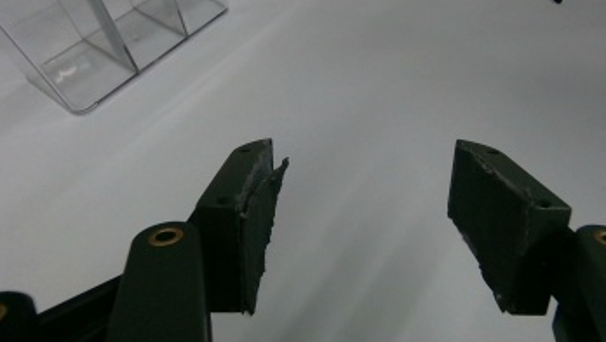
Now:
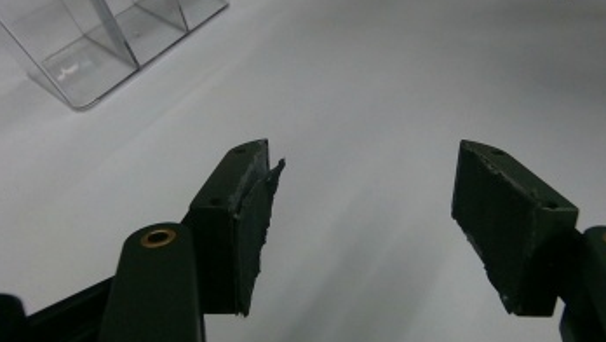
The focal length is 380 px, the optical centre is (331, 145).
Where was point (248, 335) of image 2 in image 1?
[245, 334]
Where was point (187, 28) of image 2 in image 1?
[186, 33]
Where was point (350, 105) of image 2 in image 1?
[349, 108]
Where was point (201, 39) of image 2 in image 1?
[200, 43]
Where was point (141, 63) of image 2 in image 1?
[141, 67]
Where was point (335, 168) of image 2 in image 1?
[333, 171]
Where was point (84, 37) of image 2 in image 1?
[83, 41]
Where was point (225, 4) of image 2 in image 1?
[224, 8]
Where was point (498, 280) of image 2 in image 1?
[493, 278]
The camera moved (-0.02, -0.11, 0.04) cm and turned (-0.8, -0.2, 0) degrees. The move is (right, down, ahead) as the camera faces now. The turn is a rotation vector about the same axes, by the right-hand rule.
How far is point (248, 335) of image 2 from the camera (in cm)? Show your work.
Same point in image 1: (245, 334)
Lens distortion: small
Without the rotation = (245, 334) rotated by (0.8, 0.2, 0) degrees = (247, 327)
Parallax in y = 327 - 335 = -8 px, too small to triangulate
Depth by eye ~ 15.7 cm
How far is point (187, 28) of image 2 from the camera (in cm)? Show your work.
Same point in image 1: (186, 33)
Lens distortion: small
Without the rotation = (186, 33) rotated by (0.8, 0.2, 0) degrees = (187, 27)
Parallax in y = 27 - 28 = -1 px, too small to triangulate
Depth by eye ~ 25.4 cm
